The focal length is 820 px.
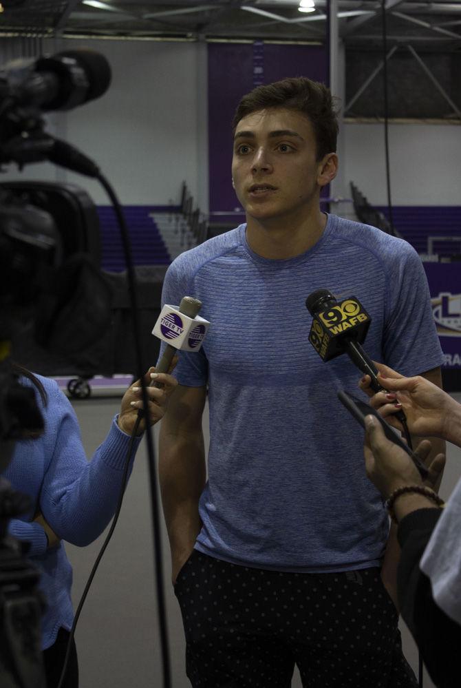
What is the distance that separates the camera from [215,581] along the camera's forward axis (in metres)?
1.41

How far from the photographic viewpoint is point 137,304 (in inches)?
28.2

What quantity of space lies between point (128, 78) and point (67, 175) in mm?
2088

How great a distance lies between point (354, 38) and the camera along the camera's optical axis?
13.9 meters

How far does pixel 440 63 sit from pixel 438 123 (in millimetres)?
1126

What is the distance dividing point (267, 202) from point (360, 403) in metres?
0.45

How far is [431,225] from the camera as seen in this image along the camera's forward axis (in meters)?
14.3

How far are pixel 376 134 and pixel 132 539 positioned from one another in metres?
12.0

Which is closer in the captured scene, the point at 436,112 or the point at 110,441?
the point at 110,441

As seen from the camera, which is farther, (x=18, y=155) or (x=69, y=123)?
(x=69, y=123)

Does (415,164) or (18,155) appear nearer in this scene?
(18,155)

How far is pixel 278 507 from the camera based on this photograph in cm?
138

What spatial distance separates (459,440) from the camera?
1.28 metres

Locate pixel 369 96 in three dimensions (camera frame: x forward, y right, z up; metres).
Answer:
(14.26, 2.41, 4.28)

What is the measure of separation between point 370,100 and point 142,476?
11513 millimetres

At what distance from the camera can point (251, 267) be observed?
4.80 ft

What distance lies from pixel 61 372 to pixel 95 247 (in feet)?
15.0

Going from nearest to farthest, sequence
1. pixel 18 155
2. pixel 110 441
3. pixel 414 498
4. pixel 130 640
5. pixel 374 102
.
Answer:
pixel 18 155 → pixel 414 498 → pixel 110 441 → pixel 130 640 → pixel 374 102

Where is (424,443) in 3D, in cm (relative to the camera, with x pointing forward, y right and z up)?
(113, 27, -14)

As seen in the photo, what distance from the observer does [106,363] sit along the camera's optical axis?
20.3ft

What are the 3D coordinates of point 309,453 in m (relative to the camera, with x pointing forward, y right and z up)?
(1.38, 0.13, -0.18)

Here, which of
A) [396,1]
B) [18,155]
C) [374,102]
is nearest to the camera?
[18,155]

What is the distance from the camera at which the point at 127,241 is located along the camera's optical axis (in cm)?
69
